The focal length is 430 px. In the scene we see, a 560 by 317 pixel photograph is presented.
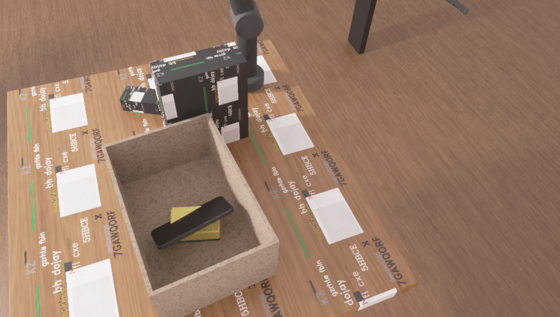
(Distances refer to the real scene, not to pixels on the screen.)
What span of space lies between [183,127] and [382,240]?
0.43 m

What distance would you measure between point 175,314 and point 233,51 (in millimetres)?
466

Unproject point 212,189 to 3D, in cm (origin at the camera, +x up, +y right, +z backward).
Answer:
(-6.1, -13.4, -84.7)

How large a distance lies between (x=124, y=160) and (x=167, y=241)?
0.19 meters

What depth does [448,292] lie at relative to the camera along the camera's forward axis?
57.91 inches

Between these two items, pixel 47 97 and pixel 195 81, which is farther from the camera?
pixel 47 97

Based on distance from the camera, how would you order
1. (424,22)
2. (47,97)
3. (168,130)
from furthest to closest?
(424,22) → (47,97) → (168,130)

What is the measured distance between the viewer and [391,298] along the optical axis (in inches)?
57.02

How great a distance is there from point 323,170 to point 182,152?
0.29m

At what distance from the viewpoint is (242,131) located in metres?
0.92

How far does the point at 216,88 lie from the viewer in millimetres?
794

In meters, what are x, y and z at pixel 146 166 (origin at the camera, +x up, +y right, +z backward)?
(-0.015, -0.260, -0.834)

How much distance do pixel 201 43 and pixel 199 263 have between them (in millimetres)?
1739

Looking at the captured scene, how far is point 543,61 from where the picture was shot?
231.3 cm

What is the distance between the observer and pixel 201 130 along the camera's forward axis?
0.83 m

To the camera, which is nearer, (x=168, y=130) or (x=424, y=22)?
(x=168, y=130)

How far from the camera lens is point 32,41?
221.1 cm

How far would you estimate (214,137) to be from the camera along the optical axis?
31.67 inches

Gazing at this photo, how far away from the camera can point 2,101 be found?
193.7 cm

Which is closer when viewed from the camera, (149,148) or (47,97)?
(149,148)

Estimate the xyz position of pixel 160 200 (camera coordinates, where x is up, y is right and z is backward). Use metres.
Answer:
(-0.081, -0.229, -0.825)

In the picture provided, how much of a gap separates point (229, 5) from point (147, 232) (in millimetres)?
2006

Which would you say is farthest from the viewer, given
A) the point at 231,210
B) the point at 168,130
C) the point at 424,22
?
the point at 424,22
